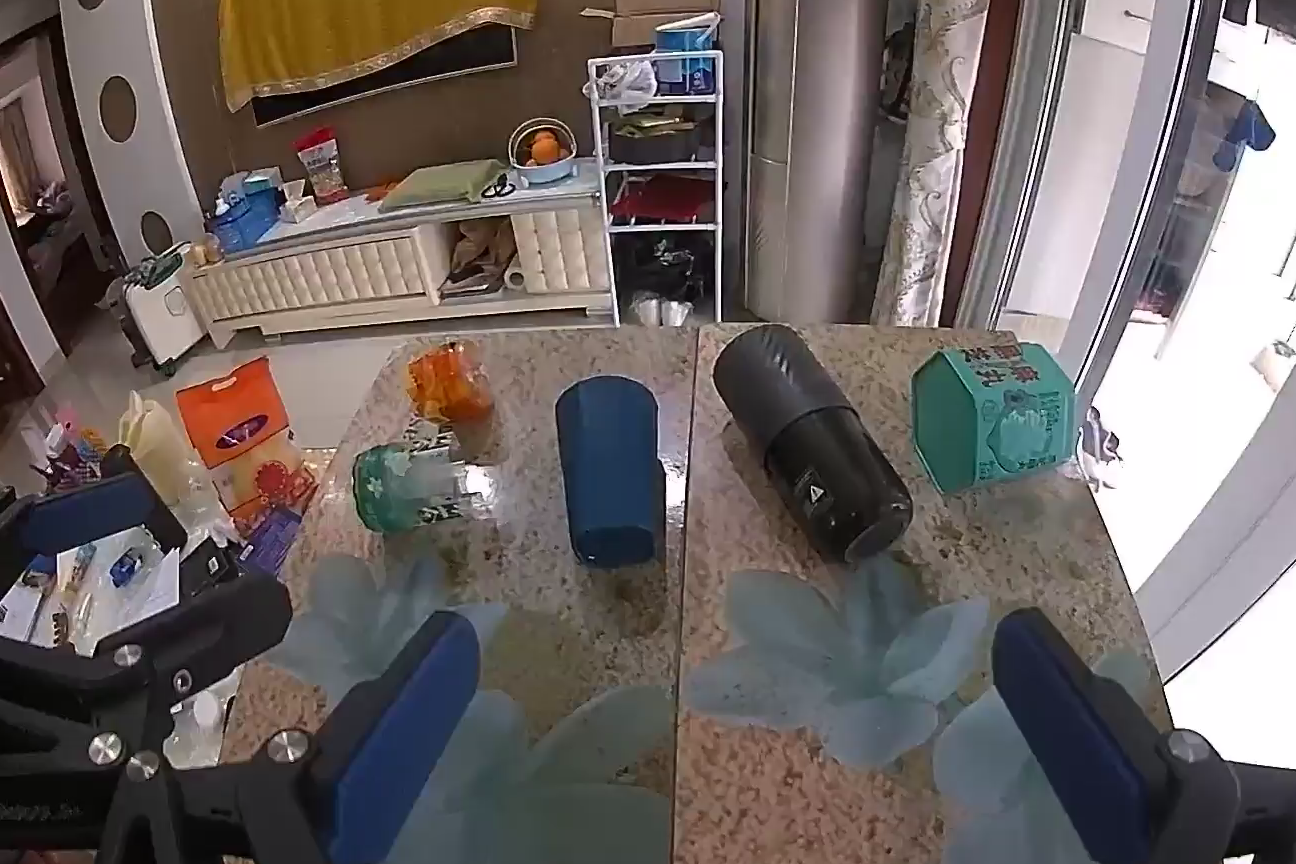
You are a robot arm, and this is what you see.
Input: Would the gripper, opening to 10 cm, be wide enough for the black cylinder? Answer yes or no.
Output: Yes.
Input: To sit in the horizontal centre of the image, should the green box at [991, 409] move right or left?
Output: left
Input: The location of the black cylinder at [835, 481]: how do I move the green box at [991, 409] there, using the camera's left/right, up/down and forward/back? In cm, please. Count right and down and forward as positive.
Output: -10.5, 4.5, -0.4
